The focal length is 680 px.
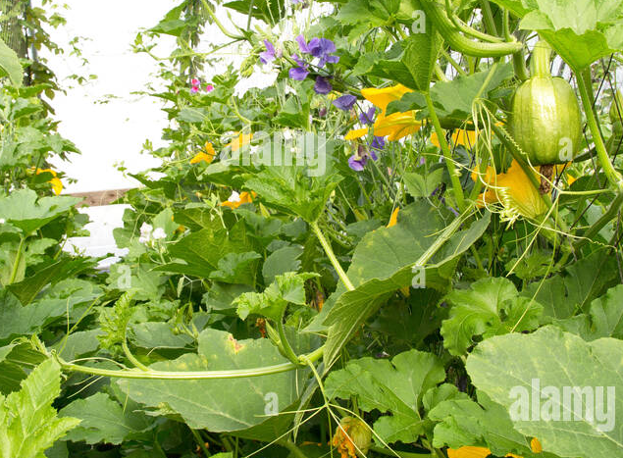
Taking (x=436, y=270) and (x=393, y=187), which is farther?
(x=393, y=187)

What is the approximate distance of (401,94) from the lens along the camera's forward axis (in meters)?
0.86

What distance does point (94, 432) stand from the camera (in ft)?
2.53

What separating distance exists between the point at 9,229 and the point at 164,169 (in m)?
0.98

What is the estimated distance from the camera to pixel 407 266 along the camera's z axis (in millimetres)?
625

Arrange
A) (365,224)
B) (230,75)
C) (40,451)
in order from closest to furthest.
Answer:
1. (40,451)
2. (365,224)
3. (230,75)

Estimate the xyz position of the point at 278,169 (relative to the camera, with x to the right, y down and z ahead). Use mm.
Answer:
(-38, -67, 746)

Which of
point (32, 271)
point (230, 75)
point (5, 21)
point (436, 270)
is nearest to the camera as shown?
point (436, 270)

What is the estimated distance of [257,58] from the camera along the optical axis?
1154 mm

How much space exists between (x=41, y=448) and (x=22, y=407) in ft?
0.08

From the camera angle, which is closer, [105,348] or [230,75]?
[105,348]

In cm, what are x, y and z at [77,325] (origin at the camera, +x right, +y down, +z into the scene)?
(-40, 16, 114)

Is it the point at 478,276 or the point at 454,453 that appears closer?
the point at 454,453

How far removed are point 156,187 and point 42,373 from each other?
5.29 feet

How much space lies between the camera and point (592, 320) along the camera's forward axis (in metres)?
0.68

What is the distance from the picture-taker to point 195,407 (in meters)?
0.69

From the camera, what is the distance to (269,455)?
804 millimetres

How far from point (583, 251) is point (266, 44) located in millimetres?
609

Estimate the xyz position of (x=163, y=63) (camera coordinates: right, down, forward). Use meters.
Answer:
(-0.64, -0.71, 2.84)

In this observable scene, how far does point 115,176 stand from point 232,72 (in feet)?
14.8

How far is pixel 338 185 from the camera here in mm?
1070

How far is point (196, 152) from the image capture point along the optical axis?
2.04m

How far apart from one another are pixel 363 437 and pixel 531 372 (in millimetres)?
283
